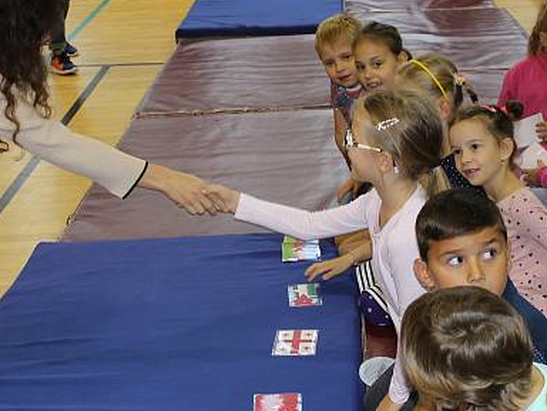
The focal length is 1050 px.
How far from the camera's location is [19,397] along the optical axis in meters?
3.14

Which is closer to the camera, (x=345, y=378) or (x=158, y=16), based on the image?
(x=345, y=378)

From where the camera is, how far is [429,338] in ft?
6.90

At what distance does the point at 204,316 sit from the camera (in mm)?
3501

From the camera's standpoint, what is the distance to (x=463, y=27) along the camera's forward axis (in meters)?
7.19

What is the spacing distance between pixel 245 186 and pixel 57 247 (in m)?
0.97

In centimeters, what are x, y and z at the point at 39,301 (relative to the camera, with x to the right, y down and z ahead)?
(-83, 34, 370)

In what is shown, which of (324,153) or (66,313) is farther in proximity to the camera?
(324,153)

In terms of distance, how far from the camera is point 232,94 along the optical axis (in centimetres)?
616

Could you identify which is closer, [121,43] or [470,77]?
[470,77]

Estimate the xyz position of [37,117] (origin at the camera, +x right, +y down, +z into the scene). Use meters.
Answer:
(-0.71, -0.26, 3.15)

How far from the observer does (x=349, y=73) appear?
434 centimetres

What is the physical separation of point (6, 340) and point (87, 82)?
430 centimetres

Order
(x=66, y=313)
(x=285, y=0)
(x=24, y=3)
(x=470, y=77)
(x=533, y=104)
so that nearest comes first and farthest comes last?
(x=24, y=3) < (x=66, y=313) < (x=533, y=104) < (x=470, y=77) < (x=285, y=0)

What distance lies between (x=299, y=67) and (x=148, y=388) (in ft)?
12.5

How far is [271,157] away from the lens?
5.10 m

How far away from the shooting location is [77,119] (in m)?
6.66

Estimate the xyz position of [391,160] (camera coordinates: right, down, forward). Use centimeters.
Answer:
(33, -13, 297)

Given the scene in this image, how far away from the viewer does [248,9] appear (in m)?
8.10

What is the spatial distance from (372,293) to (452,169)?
63 cm

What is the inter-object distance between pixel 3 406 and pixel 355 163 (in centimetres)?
126

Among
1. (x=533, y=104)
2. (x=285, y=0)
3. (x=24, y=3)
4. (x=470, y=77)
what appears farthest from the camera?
(x=285, y=0)

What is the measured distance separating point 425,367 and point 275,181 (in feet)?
8.87
